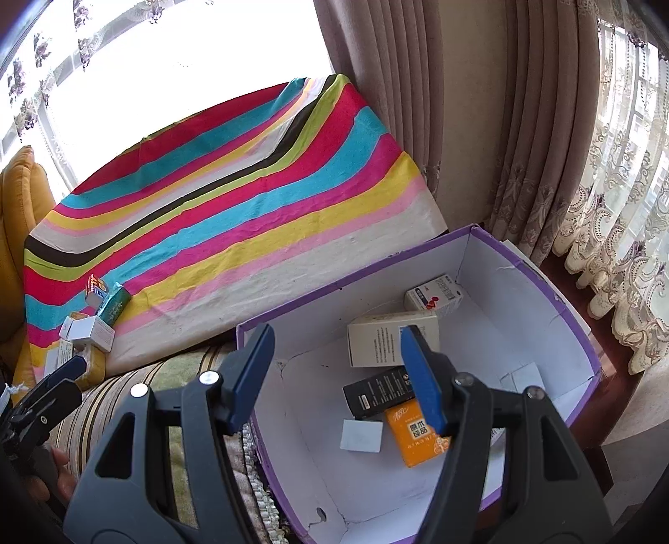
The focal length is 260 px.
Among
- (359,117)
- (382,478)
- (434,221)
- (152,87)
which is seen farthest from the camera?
(152,87)

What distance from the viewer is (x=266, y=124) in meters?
0.587

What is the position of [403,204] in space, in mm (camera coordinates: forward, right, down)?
(328, 86, -74)

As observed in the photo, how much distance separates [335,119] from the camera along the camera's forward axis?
16.09 inches

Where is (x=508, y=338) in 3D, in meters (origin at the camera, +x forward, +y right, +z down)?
(0.279, 0.227, 0.105)

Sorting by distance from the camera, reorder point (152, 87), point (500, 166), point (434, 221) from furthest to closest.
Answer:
1. point (500, 166)
2. point (152, 87)
3. point (434, 221)

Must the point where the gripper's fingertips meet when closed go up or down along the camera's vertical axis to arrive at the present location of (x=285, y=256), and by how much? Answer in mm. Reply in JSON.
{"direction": "up", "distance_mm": 41}

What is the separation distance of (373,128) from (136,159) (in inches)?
25.85

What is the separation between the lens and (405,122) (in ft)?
1.750

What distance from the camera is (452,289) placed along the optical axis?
31.2cm

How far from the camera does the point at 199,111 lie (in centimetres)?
55.1

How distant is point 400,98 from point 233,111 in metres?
0.442

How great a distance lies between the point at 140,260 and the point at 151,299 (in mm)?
118

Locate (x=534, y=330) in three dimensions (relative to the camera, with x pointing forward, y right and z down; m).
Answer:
(0.232, 0.234, 0.083)

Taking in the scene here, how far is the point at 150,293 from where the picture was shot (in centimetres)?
29.1

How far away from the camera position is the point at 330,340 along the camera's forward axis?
0.324 m

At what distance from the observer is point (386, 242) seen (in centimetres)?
29.3

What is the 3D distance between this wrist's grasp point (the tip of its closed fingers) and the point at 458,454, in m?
0.091

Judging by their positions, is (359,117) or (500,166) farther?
(500,166)

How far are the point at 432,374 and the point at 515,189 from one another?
3.071ft

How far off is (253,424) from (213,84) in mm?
766

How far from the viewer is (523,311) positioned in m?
0.247

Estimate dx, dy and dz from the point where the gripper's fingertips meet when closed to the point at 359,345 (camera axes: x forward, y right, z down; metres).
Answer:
(0.137, 0.021, 0.054)

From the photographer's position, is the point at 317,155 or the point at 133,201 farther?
the point at 133,201

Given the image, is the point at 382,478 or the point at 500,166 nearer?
the point at 382,478

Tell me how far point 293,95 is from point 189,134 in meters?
0.305

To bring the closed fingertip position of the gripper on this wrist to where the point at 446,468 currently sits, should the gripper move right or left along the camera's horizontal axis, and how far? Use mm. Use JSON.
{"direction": "right", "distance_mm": 25}
